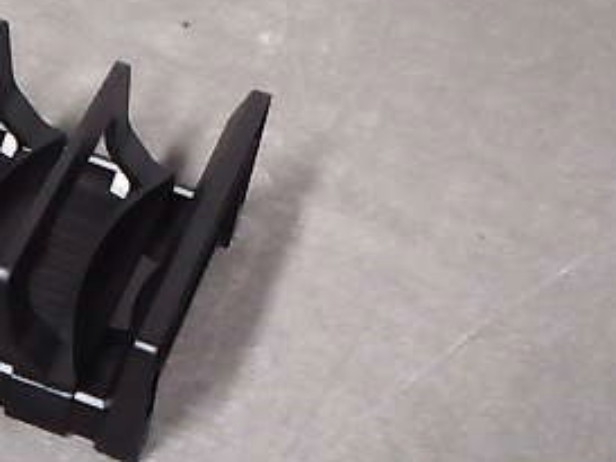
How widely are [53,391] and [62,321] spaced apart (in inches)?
0.98

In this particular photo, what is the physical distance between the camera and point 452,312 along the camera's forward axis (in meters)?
0.426

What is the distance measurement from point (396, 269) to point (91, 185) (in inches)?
5.17

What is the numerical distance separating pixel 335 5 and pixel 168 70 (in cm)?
10.0

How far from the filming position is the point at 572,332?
1.419 ft

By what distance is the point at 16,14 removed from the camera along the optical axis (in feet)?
1.557

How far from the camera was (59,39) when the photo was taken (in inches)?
18.56

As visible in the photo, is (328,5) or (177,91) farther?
(328,5)

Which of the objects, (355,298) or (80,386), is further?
(355,298)

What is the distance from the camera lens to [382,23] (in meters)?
0.526

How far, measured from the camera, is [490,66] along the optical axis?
0.522 metres

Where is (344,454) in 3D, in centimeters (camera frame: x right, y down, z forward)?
(1.4, 8.3, 37.5)

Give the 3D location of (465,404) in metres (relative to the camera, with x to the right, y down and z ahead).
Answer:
(0.061, 0.068, 0.400)

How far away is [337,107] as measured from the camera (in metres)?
0.484

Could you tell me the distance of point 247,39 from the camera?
49.8cm

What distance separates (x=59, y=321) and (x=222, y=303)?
0.077 m

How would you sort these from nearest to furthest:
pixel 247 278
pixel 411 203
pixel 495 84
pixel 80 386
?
pixel 80 386
pixel 247 278
pixel 411 203
pixel 495 84

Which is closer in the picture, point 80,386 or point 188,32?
point 80,386

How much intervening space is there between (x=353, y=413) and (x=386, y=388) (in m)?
0.019

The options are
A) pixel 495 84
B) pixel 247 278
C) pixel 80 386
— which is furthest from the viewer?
pixel 495 84

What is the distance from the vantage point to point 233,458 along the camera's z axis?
364 millimetres

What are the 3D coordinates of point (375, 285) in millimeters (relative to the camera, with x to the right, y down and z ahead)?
(28, 23, 426)

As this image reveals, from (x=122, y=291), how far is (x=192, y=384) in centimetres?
4.4
